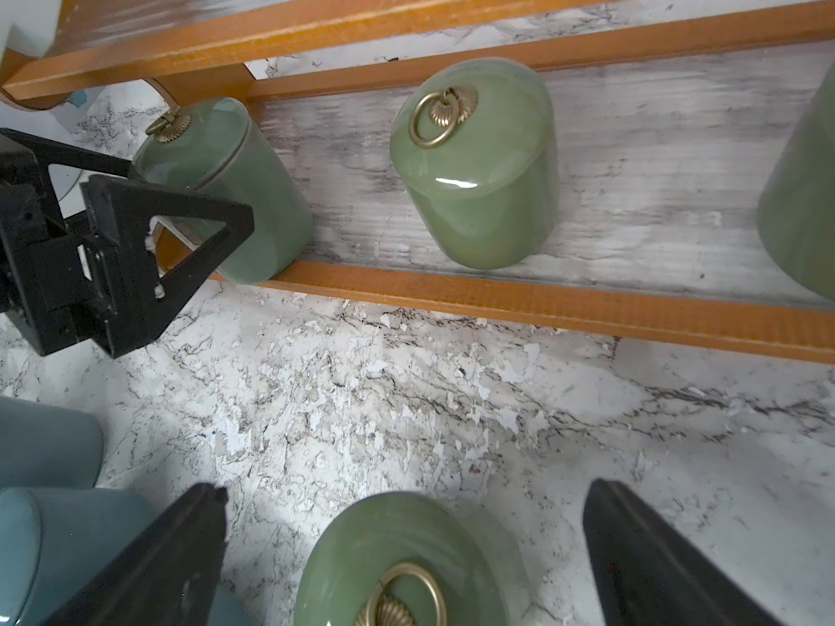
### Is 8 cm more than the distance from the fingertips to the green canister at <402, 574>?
Yes

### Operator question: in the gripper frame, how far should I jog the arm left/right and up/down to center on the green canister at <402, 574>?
Right: 0.2 cm / down: 3.6 cm

